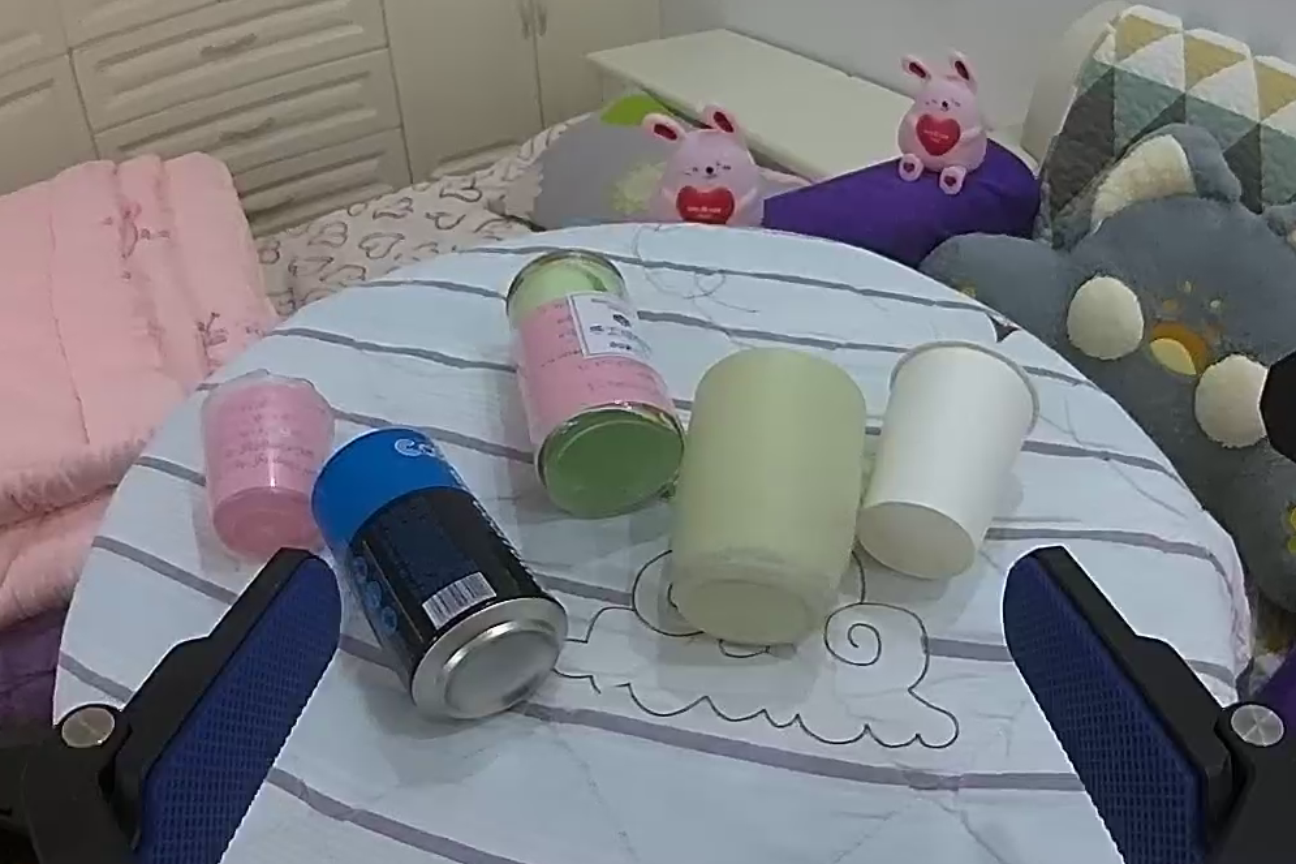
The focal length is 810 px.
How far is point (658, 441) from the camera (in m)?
0.340
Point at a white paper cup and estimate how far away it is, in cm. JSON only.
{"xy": [961, 409], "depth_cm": 32.0}
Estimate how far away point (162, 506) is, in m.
0.351
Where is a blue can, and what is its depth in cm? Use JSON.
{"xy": [448, 597], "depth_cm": 25.2}
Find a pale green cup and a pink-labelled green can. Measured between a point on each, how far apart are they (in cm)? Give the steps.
Pale green cup: at (774, 451), depth: about 30.1 cm
Pink-labelled green can: at (607, 433), depth: about 33.1 cm
Gap in the image plane: about 6.5 cm
Depth gap = 33.1 - 30.1 = 3.0 cm
Total distance = sqrt(gap in the image plane^2 + depth gap^2) = sqrt(6.5^2 + 3.0^2) = 7.2 cm
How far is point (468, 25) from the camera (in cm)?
192.3
